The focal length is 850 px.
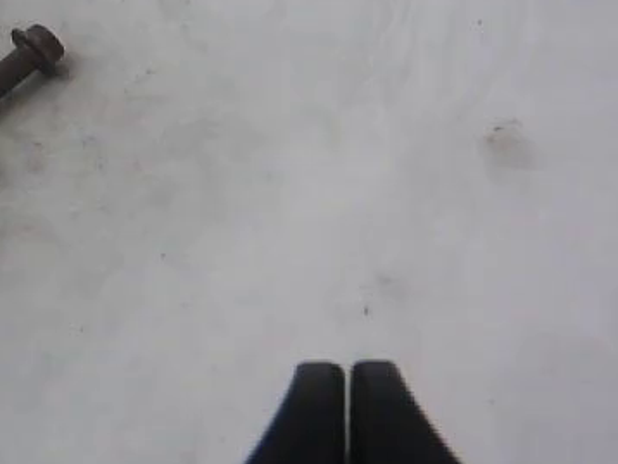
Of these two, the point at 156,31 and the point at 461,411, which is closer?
the point at 461,411

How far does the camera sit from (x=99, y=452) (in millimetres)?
227

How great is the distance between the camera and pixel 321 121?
0.948 ft

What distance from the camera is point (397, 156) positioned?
0.275 meters

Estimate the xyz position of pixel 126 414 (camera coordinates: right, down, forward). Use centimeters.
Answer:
(-4.8, 4.9, 23.2)

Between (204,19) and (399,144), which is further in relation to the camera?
(204,19)

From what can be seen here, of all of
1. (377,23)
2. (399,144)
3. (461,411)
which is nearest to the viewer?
(461,411)

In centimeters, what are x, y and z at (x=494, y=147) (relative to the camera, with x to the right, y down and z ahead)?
(6.0, -2.8, 27.2)

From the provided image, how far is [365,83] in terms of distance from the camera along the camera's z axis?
0.297 meters

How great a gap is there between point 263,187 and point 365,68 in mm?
63

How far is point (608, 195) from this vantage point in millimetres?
255

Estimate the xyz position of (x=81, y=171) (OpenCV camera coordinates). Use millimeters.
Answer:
(-76, -20, 288)

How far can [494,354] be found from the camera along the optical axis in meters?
0.228

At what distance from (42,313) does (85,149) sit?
6.5 cm

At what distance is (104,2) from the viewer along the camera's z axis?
13.50 inches

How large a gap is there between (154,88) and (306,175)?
0.239 ft

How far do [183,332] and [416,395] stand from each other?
0.069m

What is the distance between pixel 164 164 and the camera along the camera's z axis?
0.936 feet

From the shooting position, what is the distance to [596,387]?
0.719 ft

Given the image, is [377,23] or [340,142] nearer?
[340,142]

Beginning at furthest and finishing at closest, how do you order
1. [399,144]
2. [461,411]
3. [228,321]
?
1. [399,144]
2. [228,321]
3. [461,411]

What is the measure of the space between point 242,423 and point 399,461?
0.142 m

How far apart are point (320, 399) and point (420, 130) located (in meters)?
0.189
